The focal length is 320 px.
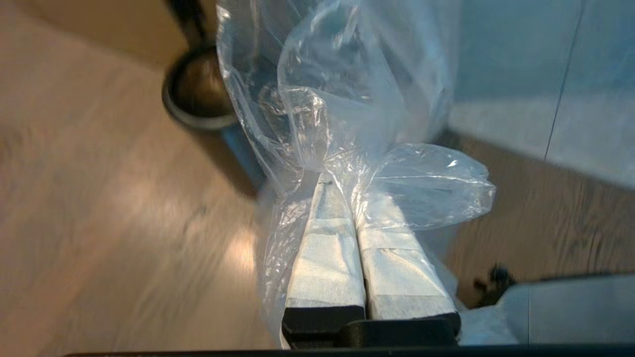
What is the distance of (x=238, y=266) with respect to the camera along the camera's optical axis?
726 mm

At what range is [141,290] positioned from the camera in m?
0.724

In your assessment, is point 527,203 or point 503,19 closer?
point 527,203

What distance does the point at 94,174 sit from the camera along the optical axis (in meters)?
0.842

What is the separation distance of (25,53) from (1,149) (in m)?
0.363

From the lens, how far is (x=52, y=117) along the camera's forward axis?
931mm

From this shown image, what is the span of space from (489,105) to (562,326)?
585mm

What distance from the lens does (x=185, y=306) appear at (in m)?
0.705

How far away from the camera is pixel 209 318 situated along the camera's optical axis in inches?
27.28

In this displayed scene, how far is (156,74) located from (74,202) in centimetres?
42.5

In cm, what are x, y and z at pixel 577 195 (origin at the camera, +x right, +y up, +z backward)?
(57.8, -2.6, -71.3)

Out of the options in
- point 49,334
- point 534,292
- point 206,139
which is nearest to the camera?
point 534,292

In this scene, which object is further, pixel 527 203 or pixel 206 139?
pixel 527 203

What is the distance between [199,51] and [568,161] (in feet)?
2.727

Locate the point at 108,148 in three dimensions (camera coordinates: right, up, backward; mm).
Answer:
(-571, 96, -871)

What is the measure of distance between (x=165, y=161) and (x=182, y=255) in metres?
0.254

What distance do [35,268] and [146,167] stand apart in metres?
0.340

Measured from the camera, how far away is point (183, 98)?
56.5 cm

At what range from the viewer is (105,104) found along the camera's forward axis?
0.932 meters

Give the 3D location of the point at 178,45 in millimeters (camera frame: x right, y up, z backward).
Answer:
(-343, 338, -783)

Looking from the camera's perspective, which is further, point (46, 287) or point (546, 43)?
point (546, 43)

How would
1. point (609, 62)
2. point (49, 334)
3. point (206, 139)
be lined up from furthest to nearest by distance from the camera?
point (609, 62) → point (49, 334) → point (206, 139)

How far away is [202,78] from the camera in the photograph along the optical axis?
22.98 inches
